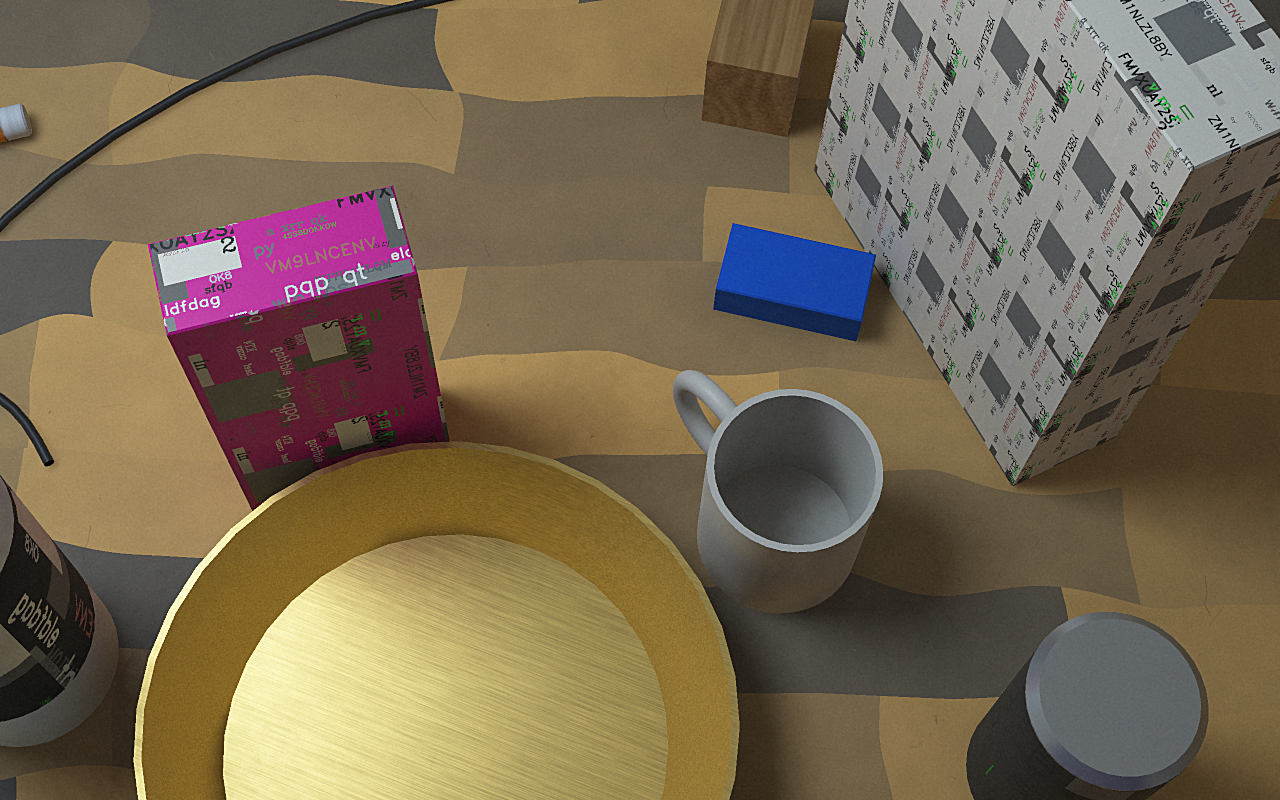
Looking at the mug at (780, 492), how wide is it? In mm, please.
about 75 mm
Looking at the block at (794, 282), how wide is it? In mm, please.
about 41 mm
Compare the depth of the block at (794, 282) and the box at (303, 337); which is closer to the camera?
the box
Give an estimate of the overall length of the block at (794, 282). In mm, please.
about 68 mm
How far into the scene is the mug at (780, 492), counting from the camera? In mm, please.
about 790 mm
